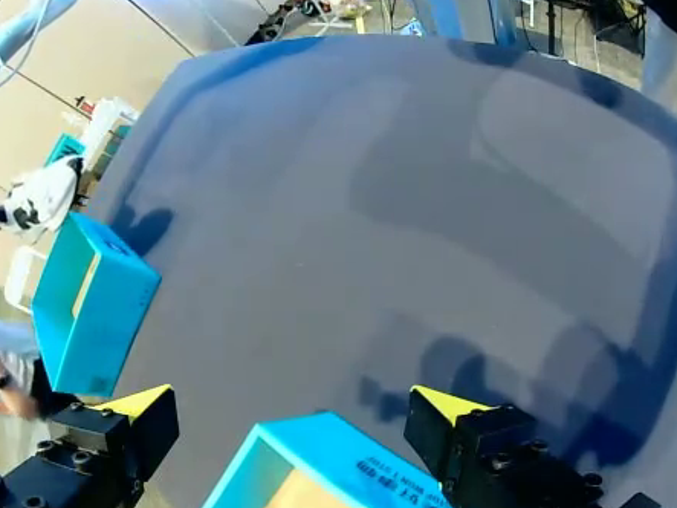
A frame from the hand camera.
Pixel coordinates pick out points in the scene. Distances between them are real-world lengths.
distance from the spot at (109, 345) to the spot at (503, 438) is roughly 643 mm
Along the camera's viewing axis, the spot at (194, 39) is 1818 mm out.
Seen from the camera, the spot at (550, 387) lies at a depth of 269 mm.
